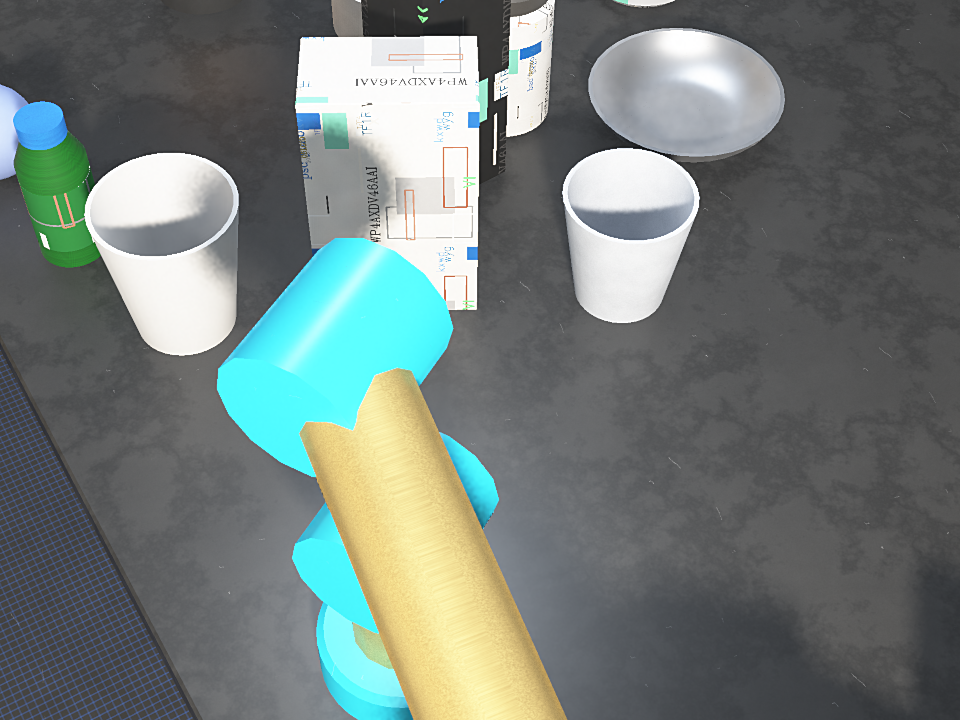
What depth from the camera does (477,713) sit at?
0.52m

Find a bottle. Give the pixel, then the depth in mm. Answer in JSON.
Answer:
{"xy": [54, 184], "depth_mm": 901}

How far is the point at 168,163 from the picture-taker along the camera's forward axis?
883mm

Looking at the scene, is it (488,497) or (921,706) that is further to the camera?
(921,706)

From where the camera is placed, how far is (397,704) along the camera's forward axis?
0.73 meters

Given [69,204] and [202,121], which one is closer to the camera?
[69,204]

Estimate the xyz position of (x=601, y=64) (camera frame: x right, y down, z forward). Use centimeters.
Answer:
(8.8, -21.5, 105.3)

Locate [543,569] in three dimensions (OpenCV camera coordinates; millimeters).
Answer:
(36, 118, 816)

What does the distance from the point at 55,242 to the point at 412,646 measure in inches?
20.19

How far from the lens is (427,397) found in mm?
893

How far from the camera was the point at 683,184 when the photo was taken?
90.0 centimetres

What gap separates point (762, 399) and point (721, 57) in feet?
1.01

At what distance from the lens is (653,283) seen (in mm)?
901

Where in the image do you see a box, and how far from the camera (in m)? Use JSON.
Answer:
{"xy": [395, 150], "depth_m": 0.829}

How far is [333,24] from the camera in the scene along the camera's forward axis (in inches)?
44.10

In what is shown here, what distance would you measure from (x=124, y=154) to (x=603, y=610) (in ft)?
1.59

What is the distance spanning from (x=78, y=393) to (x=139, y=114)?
25.8cm

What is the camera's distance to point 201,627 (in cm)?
79.0

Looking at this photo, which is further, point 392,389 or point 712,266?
point 712,266
